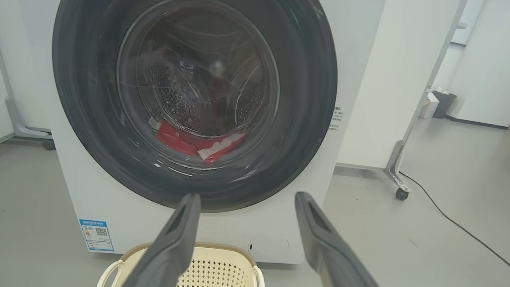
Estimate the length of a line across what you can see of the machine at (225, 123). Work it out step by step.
Actual size ≈ 51.2 cm
Edges: (50, 123), (346, 123)
Size in pixels = 346 - 50 = 296 px
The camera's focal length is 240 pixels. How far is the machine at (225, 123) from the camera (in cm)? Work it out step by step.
Distance from the camera = focal length * actual size / size in pixels = 240 * 51.2 / 296 = 41.5 cm
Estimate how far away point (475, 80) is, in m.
2.163
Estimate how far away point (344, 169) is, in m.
1.130
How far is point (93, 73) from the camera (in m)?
0.365
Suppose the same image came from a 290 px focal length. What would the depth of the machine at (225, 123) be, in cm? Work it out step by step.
Distance from the camera = focal length * actual size / size in pixels = 290 * 51.2 / 296 = 50.2 cm
